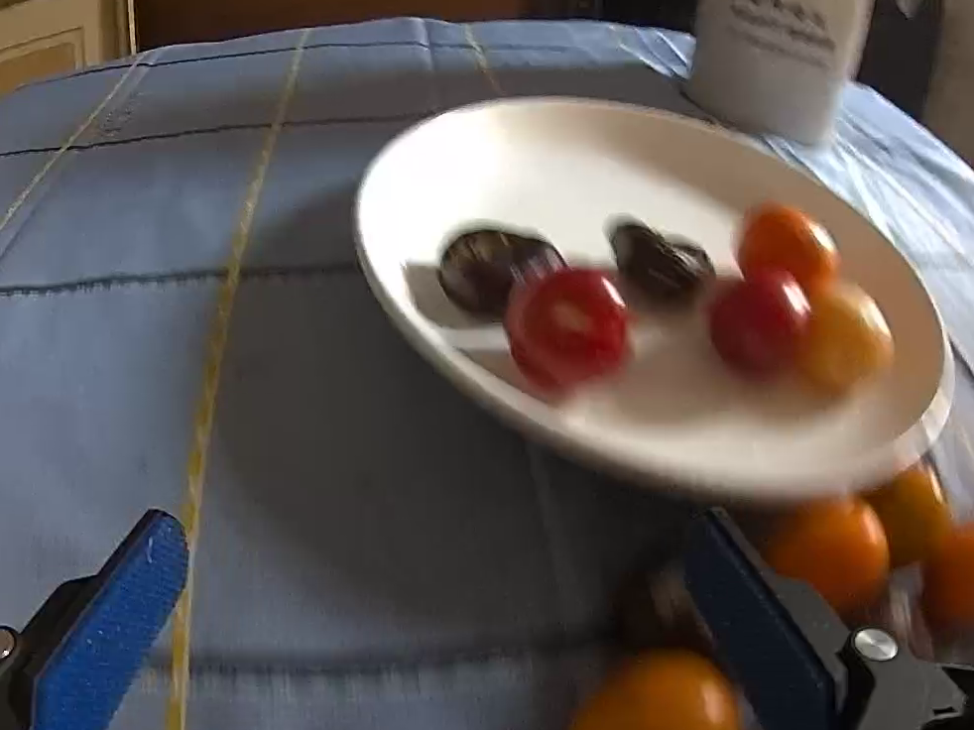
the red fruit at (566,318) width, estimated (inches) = 1.5
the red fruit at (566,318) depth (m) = 0.175
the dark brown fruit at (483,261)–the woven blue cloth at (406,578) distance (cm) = 11.3
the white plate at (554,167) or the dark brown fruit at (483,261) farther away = white plate
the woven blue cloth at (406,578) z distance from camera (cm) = 16.1
